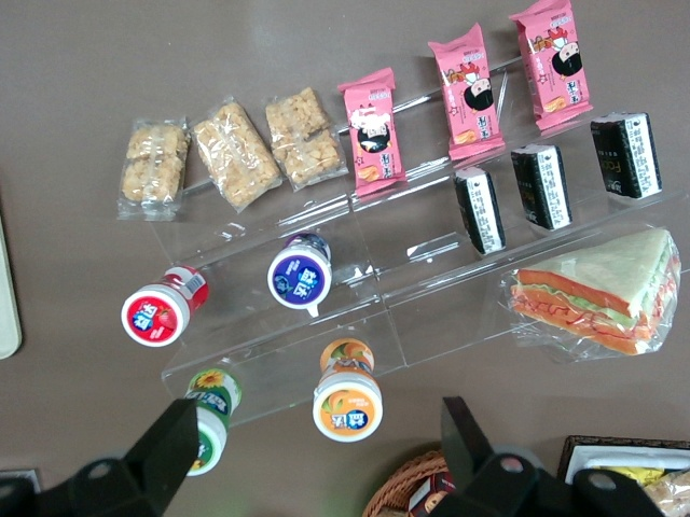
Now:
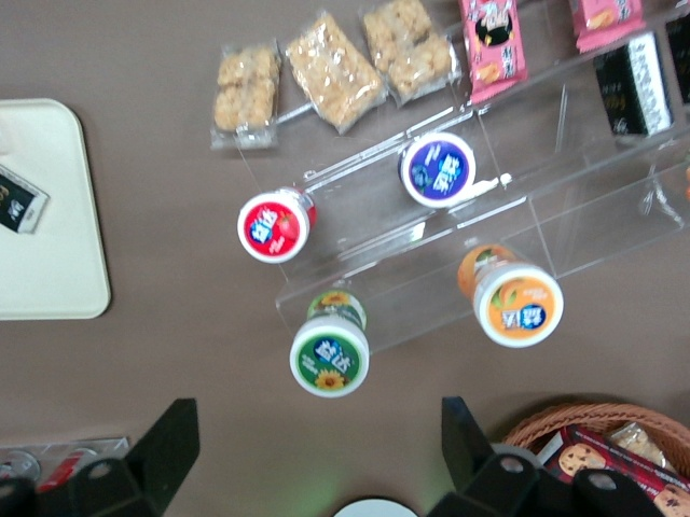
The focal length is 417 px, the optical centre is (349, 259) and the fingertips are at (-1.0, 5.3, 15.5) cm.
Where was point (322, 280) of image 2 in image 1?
[203, 358]
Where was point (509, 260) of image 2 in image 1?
[347, 365]
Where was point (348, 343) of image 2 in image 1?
[203, 434]
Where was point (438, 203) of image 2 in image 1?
[298, 306]
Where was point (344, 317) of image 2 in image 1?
[207, 406]
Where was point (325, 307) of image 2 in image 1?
[197, 390]
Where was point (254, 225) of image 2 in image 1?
[137, 316]
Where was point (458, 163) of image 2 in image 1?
[315, 275]
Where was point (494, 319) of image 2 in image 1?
[325, 420]
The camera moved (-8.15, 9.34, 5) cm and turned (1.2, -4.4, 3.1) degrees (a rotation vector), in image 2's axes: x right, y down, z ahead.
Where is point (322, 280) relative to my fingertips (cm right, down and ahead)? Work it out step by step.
Match in image 1: (203, 358)
Lens distortion: small
Corrected for the turn = (203, 358) rotated by (-1.2, 4.4, -3.1) degrees = (243, 372)
Parallax in y = 372 - 280 = 92 px
Pixels from centre = 372 - 259 = 113 px
Depth = (focal length · move down - pixels from centre · move ahead) / parallax = (417 · 9.34 - 113 · 5) / 92 = (3894.78 - 565) / 92 = 3329.78 / 92 = 36.2 cm
Right of the camera = (x - centre x) · depth / focal length = (322 - 349) · 36.2 / 417 = -2.3 cm
Down from the camera = (y - centre y) · depth / focal length = (280 - 259) · 36.2 / 417 = 1.8 cm
Offset = (right, down, depth) - fingertips = (-2.3, 1.8, 36.2) - (-1.0, 5.3, 15.5) = (-1.3, -3.5, 20.7) cm
Would closing now pinch that exact spot? no
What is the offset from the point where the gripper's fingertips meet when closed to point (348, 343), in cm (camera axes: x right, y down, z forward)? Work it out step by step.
Match in image 1: (203, 434)
Lens distortion: small
Corrected for the turn = (203, 434) rotated by (-1.2, 4.4, -3.1) degrees = (247, 447)
Parallax in y = 447 - 343 = 104 px
Pixels from centre = 447 - 259 = 188 px
Depth = (focal length · move down - pixels from centre · move ahead) / parallax = (417 · 9.34 - 188 · 5) / 104 = (3894.78 - 940) / 104 = 2954.78 / 104 = 28.4 cm
Right of the camera = (x - centre x) · depth / focal length = (348 - 349) · 28.4 / 417 = -0.1 cm
Down from the camera = (y - centre y) · depth / focal length = (343 - 259) · 28.4 / 417 = 5.7 cm
Offset = (right, down, depth) - fingertips = (-0.1, 5.7, 28.4) - (-1.0, 5.3, 15.5) = (0.9, 0.4, 12.9) cm
Would closing now pinch that exact spot? no
